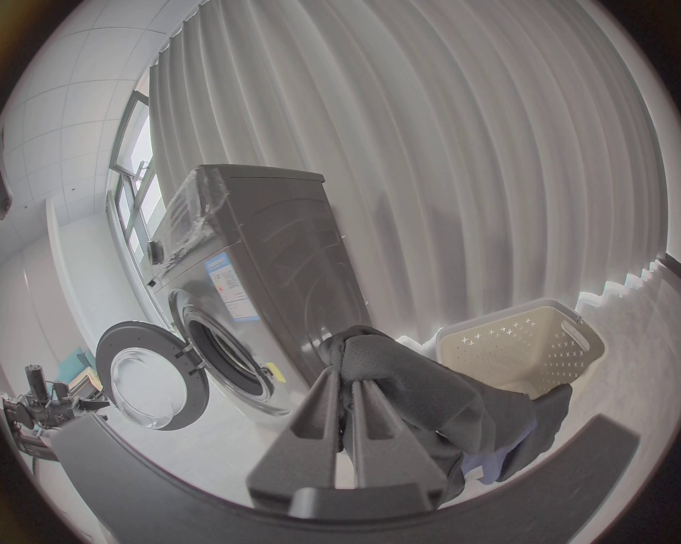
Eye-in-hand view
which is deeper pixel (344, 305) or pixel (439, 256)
pixel (439, 256)

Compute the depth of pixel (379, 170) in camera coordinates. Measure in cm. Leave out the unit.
56.4

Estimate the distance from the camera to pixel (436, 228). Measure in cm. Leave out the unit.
66.2

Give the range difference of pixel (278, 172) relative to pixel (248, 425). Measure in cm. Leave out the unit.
-31.4

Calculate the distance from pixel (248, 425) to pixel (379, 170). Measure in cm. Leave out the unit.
121.3

